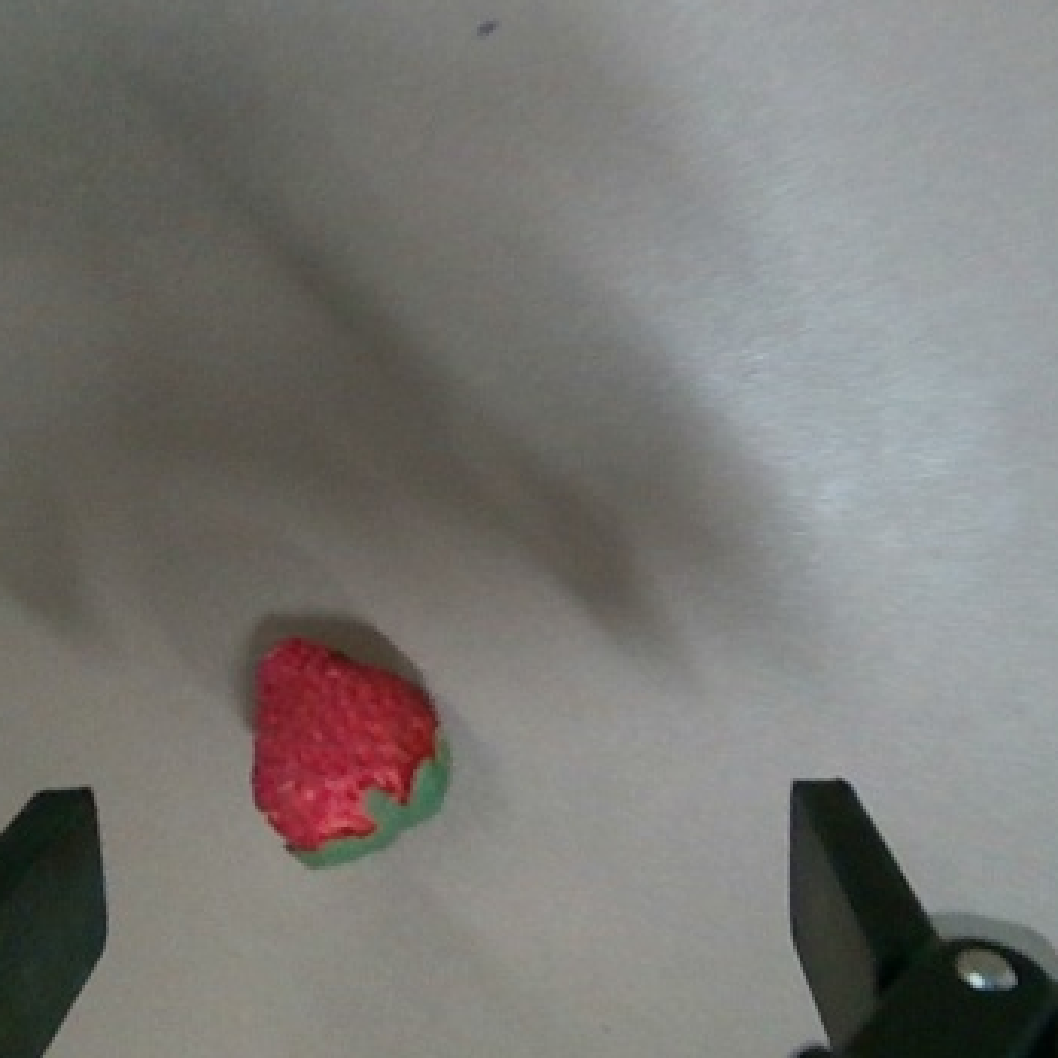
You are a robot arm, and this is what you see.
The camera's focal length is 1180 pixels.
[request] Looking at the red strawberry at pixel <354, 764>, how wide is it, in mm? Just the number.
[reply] 29
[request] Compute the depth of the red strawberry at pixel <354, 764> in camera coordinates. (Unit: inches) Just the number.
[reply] 6.9
